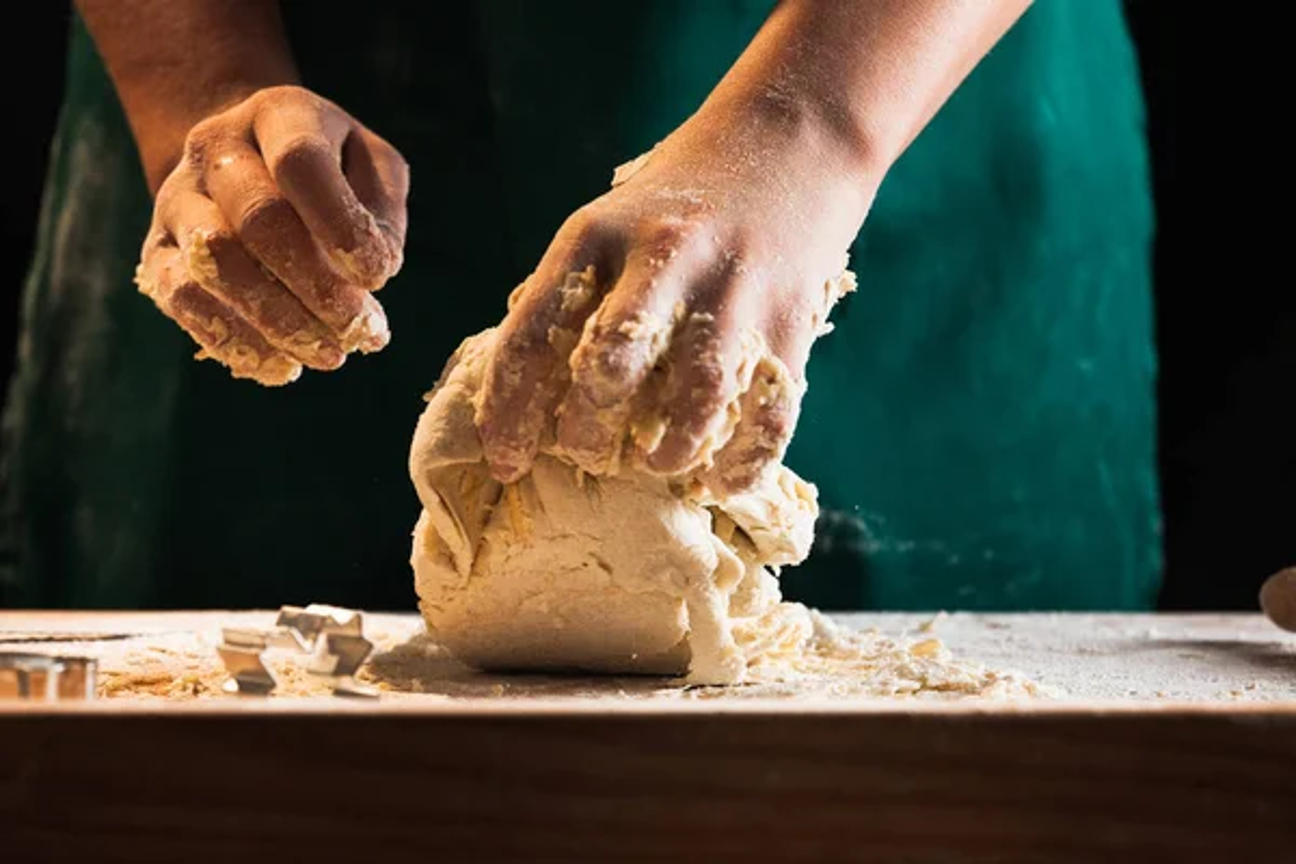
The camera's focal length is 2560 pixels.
So how far away from us is the cookie cutter at <301, 640> in this picture? A rough figure will do.
around 1058 millimeters

Please tell me how long the cookie cutter at <301, 640> is. A rough figure will do.
around 62 millimeters

